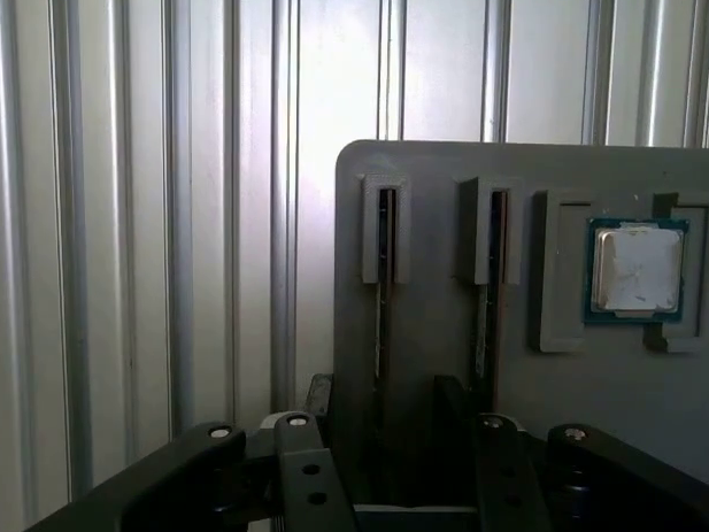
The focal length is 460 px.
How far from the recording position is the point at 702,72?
0.172 metres

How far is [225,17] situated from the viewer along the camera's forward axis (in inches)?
6.43

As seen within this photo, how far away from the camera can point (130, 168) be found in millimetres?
166

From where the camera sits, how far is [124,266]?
0.554ft

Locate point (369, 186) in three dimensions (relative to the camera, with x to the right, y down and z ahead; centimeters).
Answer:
(0.5, -2.6, 14.7)

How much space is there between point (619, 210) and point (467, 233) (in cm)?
5.8

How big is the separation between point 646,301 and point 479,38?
0.368 ft

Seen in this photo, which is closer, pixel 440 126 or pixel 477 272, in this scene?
pixel 477 272

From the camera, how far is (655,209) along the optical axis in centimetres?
16.3

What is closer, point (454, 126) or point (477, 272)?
point (477, 272)

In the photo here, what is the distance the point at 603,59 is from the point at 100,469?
0.816ft

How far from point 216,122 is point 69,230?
68 millimetres

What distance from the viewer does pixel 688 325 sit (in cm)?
16.4

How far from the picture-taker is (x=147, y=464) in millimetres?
90

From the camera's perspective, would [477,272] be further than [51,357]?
No

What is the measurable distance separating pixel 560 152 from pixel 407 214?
0.065m

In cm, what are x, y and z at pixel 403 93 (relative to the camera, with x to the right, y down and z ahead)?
(1.8, -6.4, 16.7)

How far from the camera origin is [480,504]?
7.5 cm

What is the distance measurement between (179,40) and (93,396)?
0.137 m

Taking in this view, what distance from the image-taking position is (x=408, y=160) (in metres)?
0.162

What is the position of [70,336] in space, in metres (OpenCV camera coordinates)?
(-0.108, 0.027, 0.170)
